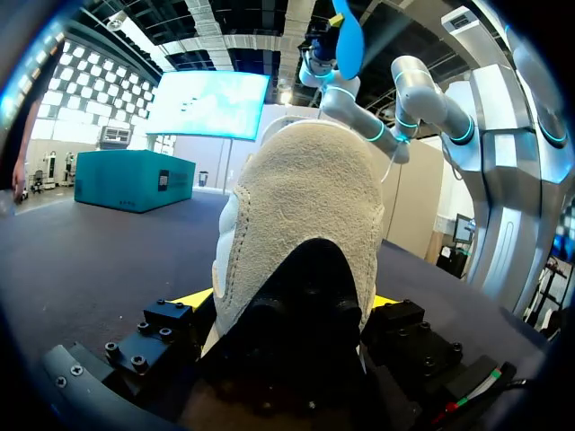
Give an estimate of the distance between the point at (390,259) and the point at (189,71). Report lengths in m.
1.983 m.

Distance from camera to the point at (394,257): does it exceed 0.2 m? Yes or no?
Yes.

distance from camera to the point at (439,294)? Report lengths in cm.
18.4 cm.

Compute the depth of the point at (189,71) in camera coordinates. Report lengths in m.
1.164 m.

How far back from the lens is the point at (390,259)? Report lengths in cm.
32.4 cm.

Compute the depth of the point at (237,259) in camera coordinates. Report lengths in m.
0.072 m.

